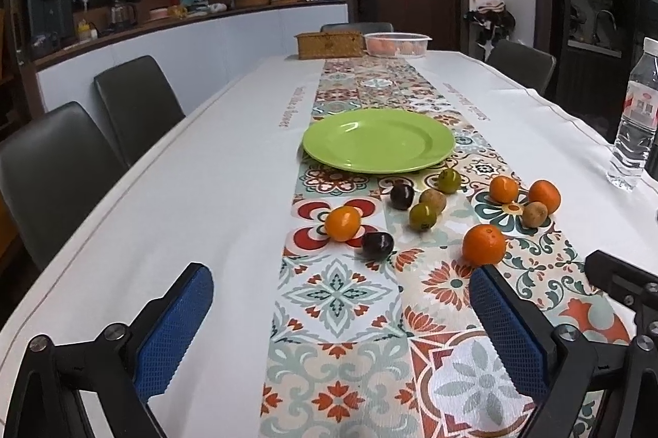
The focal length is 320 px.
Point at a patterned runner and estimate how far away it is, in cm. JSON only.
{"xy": [345, 342], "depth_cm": 20.2}
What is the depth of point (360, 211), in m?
0.34
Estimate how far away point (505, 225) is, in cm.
29.5
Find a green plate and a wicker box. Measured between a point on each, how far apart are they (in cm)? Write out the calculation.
Green plate: pixel (378, 140), depth: about 47.3 cm
Wicker box: pixel (329, 45), depth: about 113.0 cm
Gap across the image: about 45.5 cm
Depth gap = 113.0 - 47.3 = 65.7 cm
Distance = sqrt(gap across the image^2 + depth gap^2) = sqrt(45.5^2 + 65.7^2) = 79.9 cm
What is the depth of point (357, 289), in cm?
24.5
